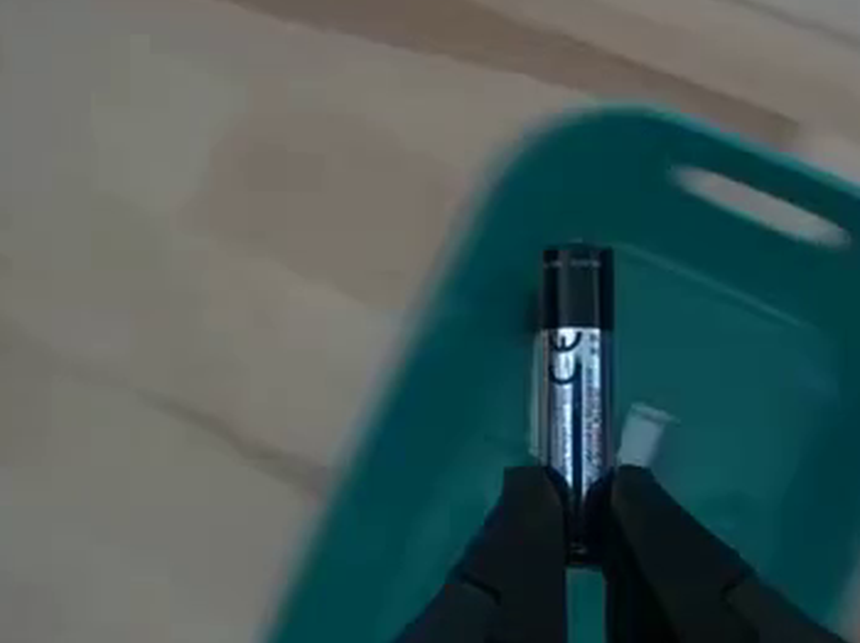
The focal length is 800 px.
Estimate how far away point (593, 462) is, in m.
0.100
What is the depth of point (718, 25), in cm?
21.9
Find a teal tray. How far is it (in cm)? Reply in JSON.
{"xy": [853, 308], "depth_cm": 18.0}
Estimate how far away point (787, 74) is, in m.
0.215
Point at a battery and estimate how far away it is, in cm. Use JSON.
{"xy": [568, 469], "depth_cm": 10.0}
